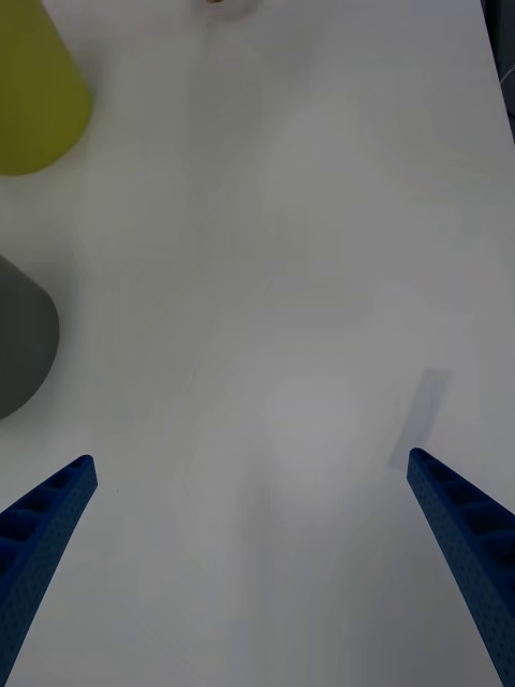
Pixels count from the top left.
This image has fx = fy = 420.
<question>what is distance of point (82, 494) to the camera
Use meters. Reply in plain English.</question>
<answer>Point (82, 494) appears at a camera distance of 0.145 m.</answer>
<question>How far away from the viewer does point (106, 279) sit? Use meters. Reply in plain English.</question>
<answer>The range from the camera to point (106, 279) is 0.430 m.</answer>
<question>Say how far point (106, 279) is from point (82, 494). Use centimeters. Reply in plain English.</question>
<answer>The real-world distance between point (106, 279) and point (82, 494) is approximately 32.3 cm.</answer>
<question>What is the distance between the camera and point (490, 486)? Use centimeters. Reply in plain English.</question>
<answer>Point (490, 486) appears at a camera distance of 29.9 cm.</answer>
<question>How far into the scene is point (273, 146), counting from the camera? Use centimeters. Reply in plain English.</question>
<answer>The z-distance from the camera to point (273, 146) is 43.9 cm.</answer>
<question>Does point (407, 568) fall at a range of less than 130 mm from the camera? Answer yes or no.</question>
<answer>no</answer>
